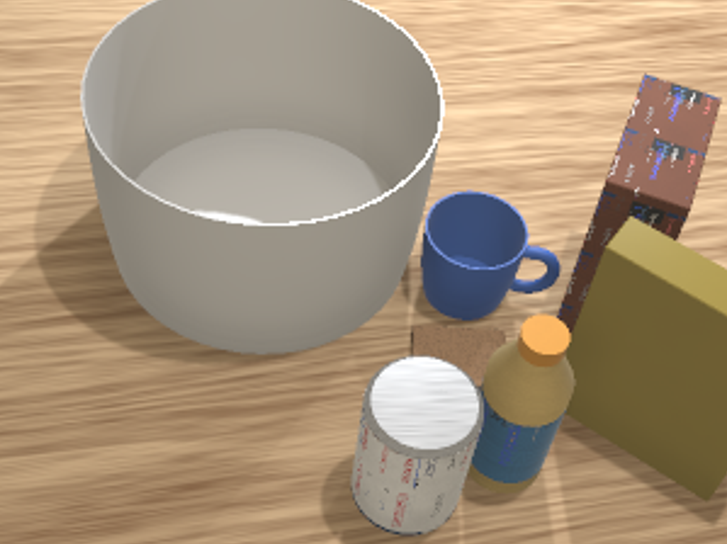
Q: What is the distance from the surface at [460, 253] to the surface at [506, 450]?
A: around 215 mm
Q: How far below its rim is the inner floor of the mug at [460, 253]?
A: around 67 mm
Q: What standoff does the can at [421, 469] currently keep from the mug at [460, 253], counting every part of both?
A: around 109 mm
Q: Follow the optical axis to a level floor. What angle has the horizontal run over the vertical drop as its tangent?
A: around 39 deg
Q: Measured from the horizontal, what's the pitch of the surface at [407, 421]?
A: around 0 deg
